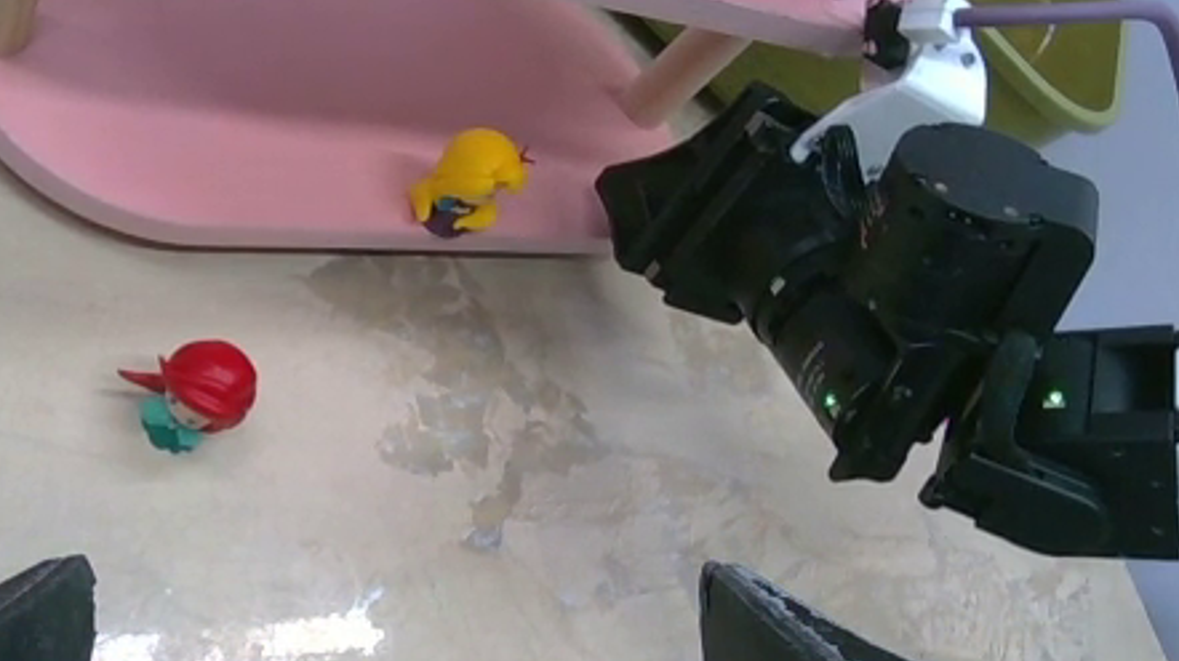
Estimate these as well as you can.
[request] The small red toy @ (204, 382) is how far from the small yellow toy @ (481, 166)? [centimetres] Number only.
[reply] 15.8
